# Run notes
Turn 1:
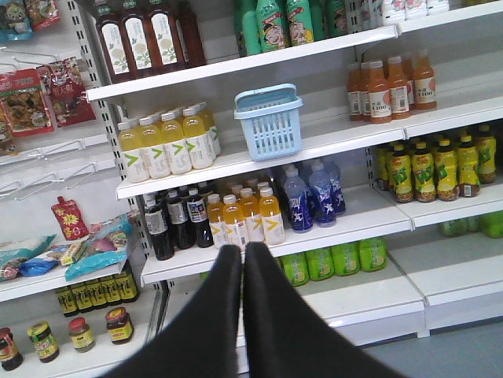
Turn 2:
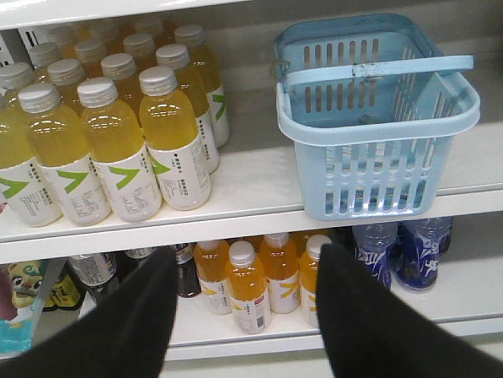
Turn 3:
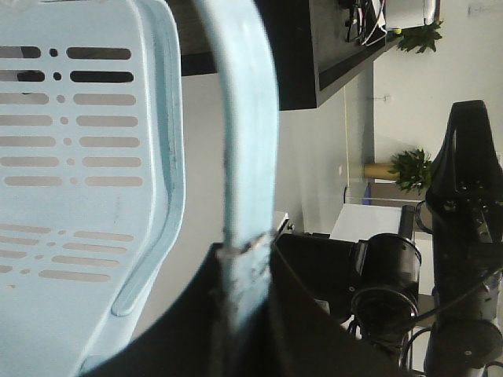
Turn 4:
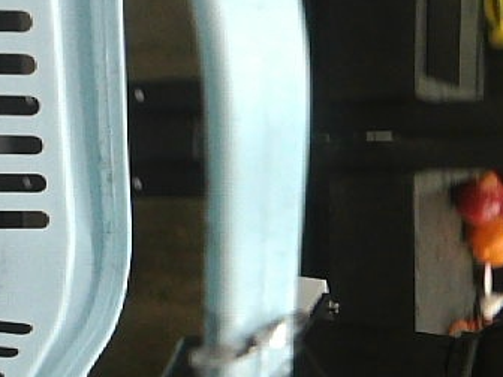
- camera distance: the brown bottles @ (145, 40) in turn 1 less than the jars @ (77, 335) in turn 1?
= yep
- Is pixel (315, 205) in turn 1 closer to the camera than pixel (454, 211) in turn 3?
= nope
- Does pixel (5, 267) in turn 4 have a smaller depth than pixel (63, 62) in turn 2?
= yep
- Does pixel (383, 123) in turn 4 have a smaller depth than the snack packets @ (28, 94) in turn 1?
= yep
